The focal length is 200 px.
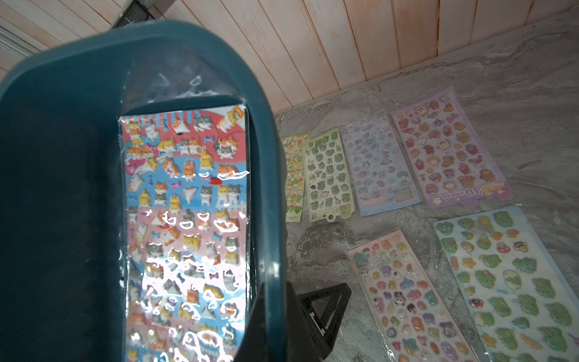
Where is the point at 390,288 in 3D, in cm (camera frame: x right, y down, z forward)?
(17.6, 16.0, 31.5)

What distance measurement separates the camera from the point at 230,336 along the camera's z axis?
127 millimetres

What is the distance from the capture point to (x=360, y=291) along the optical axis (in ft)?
1.103

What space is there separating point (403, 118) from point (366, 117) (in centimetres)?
7.3

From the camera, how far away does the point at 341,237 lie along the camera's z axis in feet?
1.264

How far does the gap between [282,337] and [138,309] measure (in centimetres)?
13.6

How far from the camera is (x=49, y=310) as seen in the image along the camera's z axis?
0.124m

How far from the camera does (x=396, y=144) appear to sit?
0.385m

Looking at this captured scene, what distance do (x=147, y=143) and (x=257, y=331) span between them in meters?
0.132

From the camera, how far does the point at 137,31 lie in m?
0.080

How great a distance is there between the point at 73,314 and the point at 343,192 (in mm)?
393

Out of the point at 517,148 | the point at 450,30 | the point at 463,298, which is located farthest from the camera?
the point at 450,30

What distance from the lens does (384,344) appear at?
29.7 centimetres

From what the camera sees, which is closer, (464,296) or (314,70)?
(464,296)

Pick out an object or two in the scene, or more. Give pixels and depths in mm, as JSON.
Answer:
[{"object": "teal storage box", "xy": [62, 188], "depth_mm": 127}, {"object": "pink sheet", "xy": [404, 297], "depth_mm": 302}, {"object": "green sheet", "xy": [507, 282], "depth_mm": 250}]

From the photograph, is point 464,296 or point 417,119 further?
point 417,119

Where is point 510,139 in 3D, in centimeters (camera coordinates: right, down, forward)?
(34.0, -5.3, 29.5)

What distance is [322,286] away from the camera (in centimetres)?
37.4
